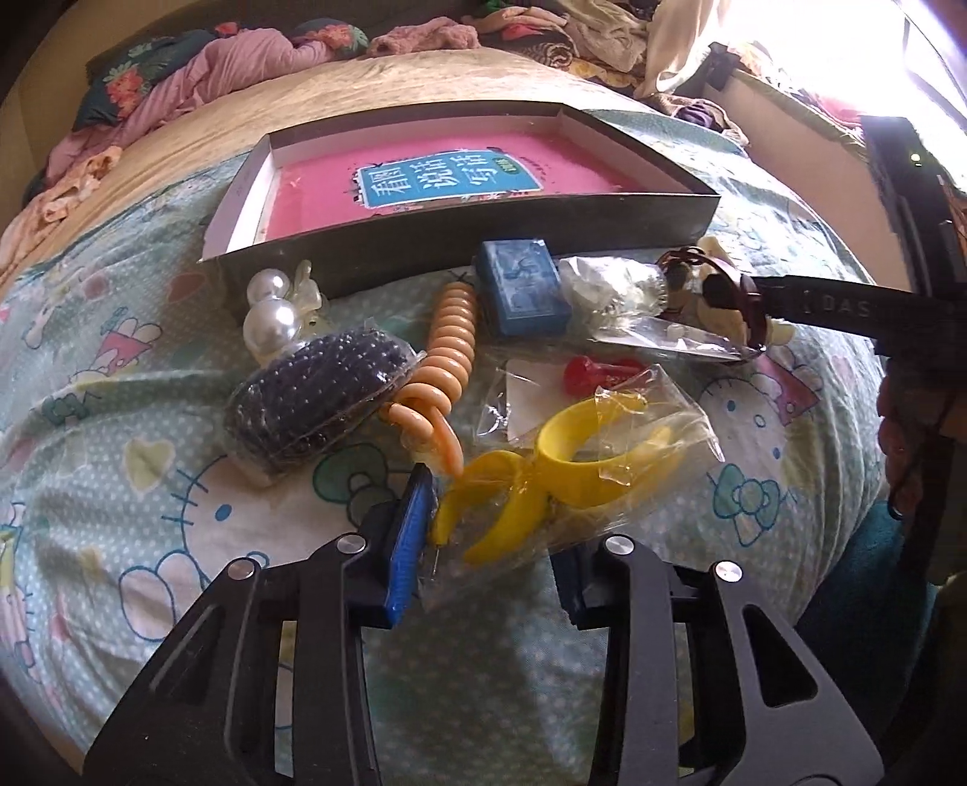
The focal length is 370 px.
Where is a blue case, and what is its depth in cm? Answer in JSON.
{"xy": [523, 288], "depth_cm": 14.1}
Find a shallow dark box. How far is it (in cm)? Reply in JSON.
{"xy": [460, 224], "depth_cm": 15.1}
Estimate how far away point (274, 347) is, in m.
0.118
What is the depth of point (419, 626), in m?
0.095
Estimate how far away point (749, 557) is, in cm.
10.8
